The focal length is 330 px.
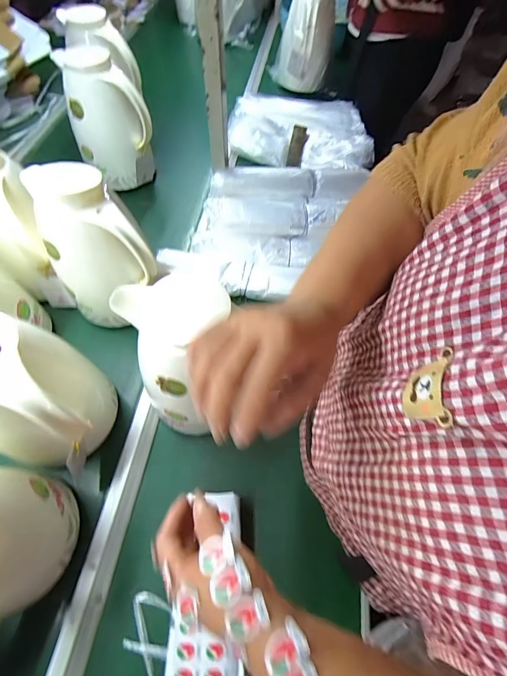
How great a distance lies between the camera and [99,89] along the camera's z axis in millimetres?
642

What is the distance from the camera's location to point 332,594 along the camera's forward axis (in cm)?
47.6

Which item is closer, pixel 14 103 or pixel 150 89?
pixel 14 103

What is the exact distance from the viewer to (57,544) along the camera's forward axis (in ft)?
1.389

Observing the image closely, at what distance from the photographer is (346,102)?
1031 millimetres

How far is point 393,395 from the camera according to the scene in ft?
0.744

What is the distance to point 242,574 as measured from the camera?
252mm

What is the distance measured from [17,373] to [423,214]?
42.8cm

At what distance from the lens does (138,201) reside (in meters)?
0.815

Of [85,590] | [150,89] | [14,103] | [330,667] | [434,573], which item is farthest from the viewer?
[150,89]

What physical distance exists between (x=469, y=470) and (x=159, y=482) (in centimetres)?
46.3

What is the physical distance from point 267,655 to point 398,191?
0.377 meters

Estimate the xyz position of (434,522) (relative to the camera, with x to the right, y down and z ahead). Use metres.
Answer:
(0.107, 0.109, 0.197)

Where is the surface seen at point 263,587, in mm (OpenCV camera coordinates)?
(8, 189, 257)

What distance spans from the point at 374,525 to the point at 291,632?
92 millimetres

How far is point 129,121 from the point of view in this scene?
703mm

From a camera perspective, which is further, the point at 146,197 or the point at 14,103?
the point at 14,103

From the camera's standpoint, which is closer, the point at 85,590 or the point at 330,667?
the point at 330,667

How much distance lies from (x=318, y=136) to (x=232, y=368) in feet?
3.095

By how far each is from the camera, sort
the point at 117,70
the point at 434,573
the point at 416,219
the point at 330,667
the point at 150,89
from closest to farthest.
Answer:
the point at 434,573 < the point at 330,667 < the point at 416,219 < the point at 117,70 < the point at 150,89

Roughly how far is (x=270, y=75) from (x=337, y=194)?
73.2 centimetres

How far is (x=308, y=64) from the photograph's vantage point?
102.4 centimetres

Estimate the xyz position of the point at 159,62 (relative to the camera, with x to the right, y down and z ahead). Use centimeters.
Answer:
(-36.7, -107.9, 126.7)
